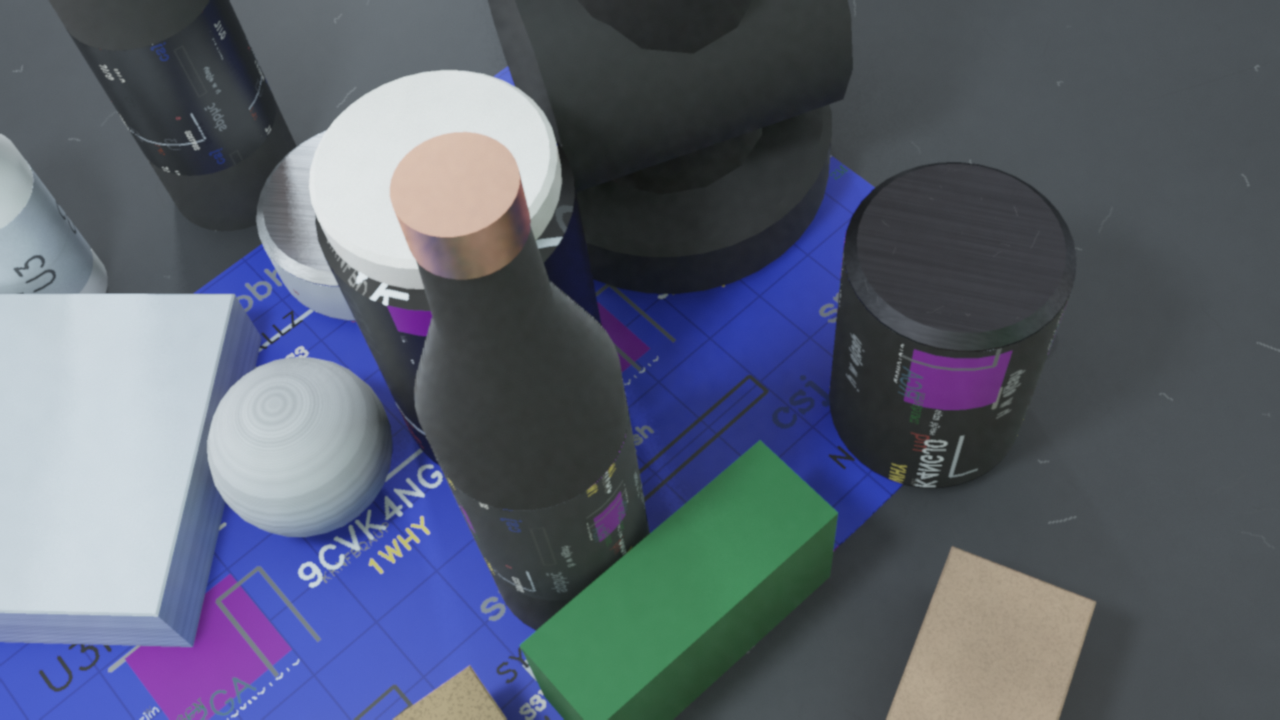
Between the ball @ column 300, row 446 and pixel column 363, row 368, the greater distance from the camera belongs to pixel column 363, row 368.
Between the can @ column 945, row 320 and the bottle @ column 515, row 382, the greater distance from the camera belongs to the can.
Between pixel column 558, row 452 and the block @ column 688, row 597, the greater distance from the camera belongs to the block @ column 688, row 597.
